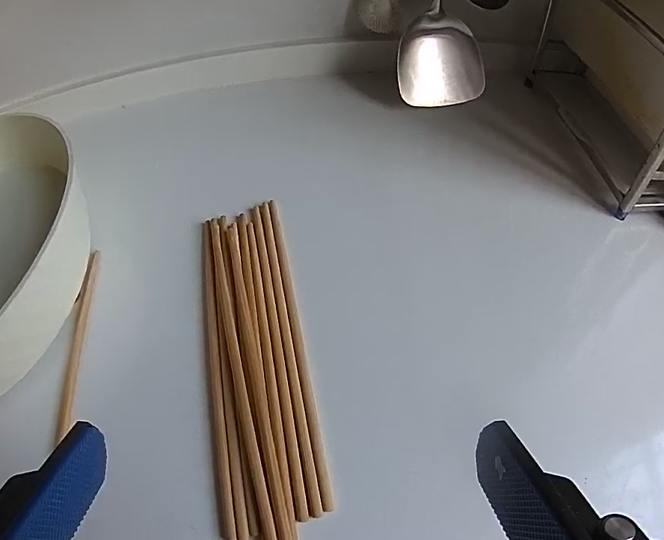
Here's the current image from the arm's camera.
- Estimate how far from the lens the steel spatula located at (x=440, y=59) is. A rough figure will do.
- That's 16 in.
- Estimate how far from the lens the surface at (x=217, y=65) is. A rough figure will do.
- That's 18 in.
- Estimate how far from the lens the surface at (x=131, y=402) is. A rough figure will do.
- That's 11 in.
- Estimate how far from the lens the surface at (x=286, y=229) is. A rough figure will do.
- That's 14 in.
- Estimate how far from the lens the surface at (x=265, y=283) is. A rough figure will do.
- That's 13 in.
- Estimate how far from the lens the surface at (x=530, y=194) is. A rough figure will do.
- That's 15 in.
